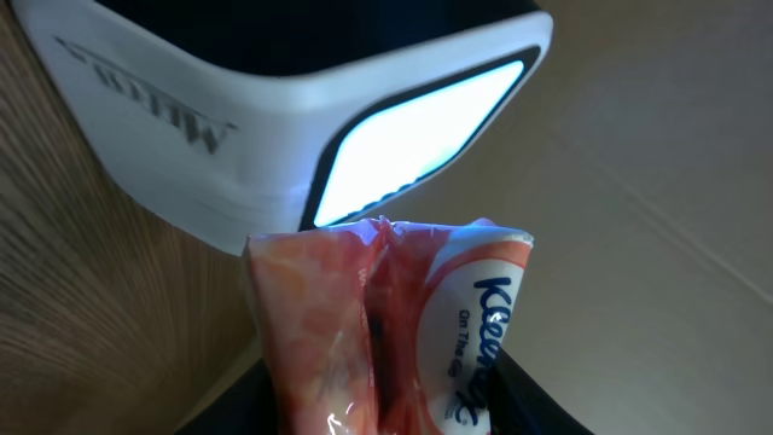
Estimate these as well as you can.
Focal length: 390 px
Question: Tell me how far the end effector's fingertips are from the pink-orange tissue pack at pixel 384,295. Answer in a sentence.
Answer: The Euclidean distance from the gripper fingertips to the pink-orange tissue pack at pixel 384,295 is 24 mm.

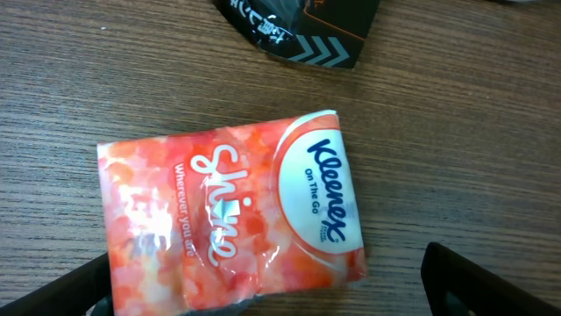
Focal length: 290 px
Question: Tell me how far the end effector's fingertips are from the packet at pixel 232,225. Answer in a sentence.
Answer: The Euclidean distance from the gripper fingertips to the packet at pixel 232,225 is 27 mm.

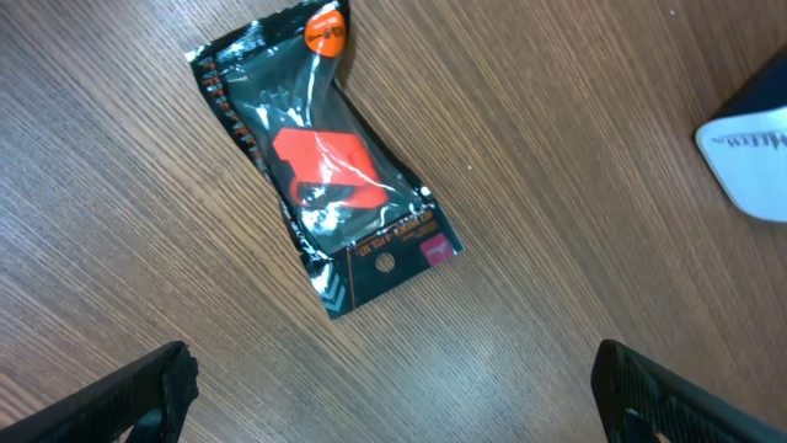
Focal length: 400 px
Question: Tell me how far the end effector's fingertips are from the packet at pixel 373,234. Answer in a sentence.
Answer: The Euclidean distance from the gripper fingertips to the packet at pixel 373,234 is 114 mm.

